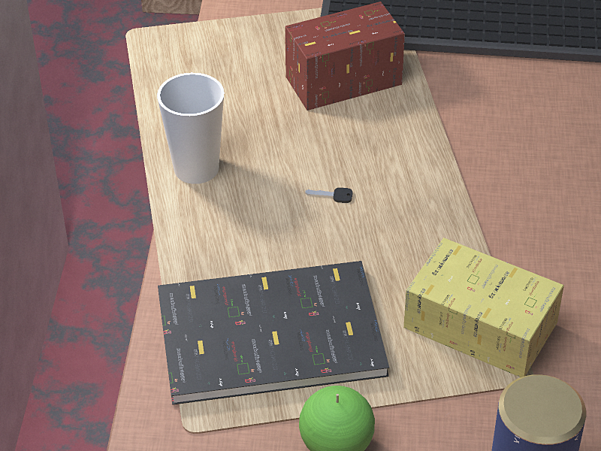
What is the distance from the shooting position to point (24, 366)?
7.705 ft

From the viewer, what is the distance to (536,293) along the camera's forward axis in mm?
1400

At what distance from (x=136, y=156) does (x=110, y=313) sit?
0.40 m

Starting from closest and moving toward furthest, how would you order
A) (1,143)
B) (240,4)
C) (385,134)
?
1. (385,134)
2. (240,4)
3. (1,143)

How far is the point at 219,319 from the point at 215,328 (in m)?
0.01

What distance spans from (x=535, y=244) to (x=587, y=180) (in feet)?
0.39

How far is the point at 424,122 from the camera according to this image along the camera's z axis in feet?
5.45

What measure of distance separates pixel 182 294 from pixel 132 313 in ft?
3.52

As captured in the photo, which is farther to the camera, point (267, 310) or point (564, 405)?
point (267, 310)

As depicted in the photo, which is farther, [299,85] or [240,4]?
[240,4]

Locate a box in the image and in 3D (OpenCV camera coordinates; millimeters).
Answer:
(344,55), at (49, -190, 1640)

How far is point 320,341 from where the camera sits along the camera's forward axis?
1415 mm

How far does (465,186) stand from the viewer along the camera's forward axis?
1.59 metres

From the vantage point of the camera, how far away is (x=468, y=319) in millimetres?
1385

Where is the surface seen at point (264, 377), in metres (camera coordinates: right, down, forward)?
(-0.034, 0.144, 1.384)

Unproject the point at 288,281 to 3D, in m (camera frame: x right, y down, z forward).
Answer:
(-0.012, 0.056, 1.470)

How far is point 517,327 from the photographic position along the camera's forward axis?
1370 millimetres

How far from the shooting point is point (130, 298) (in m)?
2.54
